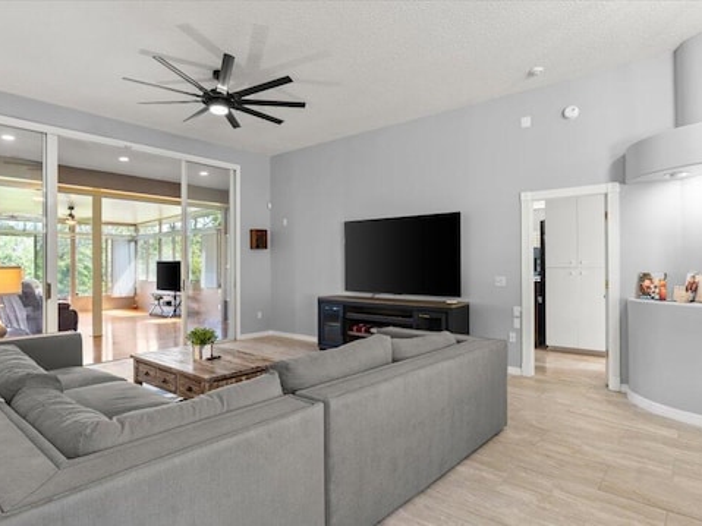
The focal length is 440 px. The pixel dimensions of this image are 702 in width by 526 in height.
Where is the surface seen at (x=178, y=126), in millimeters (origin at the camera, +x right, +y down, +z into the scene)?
(-2336, -1837, 5853)

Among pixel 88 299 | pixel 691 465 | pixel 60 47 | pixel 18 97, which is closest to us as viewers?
pixel 691 465

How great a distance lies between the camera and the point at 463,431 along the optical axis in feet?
8.84

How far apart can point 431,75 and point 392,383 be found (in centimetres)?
344

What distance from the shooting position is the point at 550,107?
4.74 metres

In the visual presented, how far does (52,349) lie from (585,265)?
20.0ft

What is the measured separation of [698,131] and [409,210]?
10.1 feet

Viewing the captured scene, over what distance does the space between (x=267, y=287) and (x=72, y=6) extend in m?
4.99

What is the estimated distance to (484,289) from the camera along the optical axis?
5.19 m

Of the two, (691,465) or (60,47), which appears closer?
(691,465)

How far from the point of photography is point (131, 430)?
1.38m

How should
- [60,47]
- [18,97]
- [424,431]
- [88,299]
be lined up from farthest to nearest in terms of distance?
[88,299] → [18,97] → [60,47] → [424,431]

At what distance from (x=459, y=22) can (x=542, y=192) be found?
2.09 meters

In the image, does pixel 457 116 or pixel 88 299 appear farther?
pixel 88 299

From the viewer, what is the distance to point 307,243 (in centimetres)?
706

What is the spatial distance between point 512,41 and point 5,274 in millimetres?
4756

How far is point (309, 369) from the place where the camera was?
202 centimetres

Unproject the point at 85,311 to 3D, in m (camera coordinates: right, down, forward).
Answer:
(-6.45, 1.17, 10.46)

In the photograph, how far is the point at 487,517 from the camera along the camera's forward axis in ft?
7.06

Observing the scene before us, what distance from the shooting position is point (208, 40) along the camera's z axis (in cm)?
364

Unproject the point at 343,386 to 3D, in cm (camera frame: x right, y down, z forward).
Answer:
(-3, 55, 195)

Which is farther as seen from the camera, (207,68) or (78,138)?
(78,138)

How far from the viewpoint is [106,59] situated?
3.93 meters
